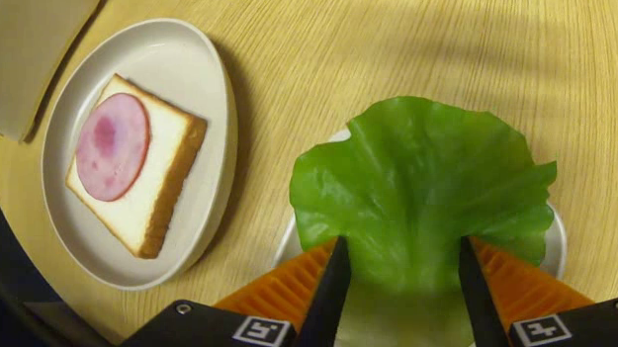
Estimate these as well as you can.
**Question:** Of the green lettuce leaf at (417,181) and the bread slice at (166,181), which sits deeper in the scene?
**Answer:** bread slice

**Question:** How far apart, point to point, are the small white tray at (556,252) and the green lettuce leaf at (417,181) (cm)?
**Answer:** 8.4

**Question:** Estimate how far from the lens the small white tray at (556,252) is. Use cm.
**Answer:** 12.2

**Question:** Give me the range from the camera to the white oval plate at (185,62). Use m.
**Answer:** 0.213

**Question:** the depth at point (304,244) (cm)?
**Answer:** 16.0

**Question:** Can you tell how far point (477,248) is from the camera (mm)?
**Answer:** 121

